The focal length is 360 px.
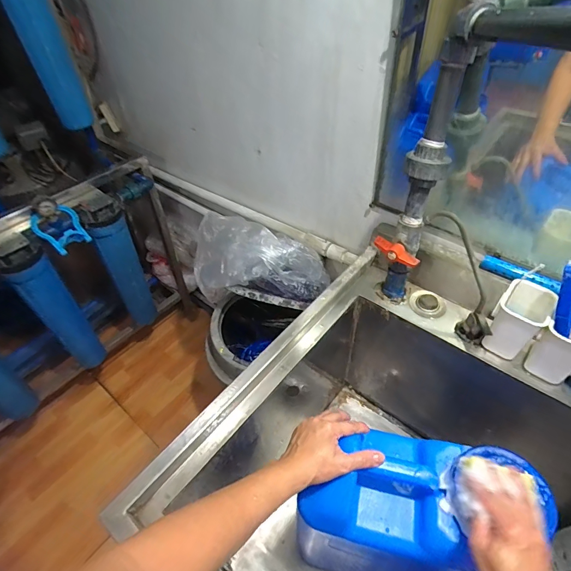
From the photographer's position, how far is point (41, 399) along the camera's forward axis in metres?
1.458

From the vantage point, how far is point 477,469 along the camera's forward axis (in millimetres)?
461

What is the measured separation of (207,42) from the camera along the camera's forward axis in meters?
0.914

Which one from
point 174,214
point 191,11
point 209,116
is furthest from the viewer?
point 174,214

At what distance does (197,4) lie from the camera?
0.856 meters

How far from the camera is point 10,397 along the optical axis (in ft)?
3.868

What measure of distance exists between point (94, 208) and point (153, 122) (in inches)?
17.13

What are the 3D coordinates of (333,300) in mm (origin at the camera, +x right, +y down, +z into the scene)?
(98, 31, 742)

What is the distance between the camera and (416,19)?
1.987 meters

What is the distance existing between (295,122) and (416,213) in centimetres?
42.9

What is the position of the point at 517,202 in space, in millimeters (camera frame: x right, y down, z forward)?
(406, -146, 634)

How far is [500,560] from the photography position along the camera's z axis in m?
0.375

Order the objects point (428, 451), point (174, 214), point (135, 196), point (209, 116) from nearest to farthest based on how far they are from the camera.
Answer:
point (428, 451)
point (209, 116)
point (135, 196)
point (174, 214)

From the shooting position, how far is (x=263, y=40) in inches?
31.94

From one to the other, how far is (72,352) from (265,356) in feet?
3.272

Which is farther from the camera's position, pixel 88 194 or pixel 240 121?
pixel 88 194

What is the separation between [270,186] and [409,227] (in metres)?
0.521

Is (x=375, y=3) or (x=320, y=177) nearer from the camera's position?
(x=375, y=3)

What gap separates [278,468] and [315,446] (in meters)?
0.062

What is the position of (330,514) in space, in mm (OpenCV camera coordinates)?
(62, 313, 495)

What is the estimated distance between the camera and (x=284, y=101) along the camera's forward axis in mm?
886

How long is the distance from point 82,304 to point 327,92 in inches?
59.45
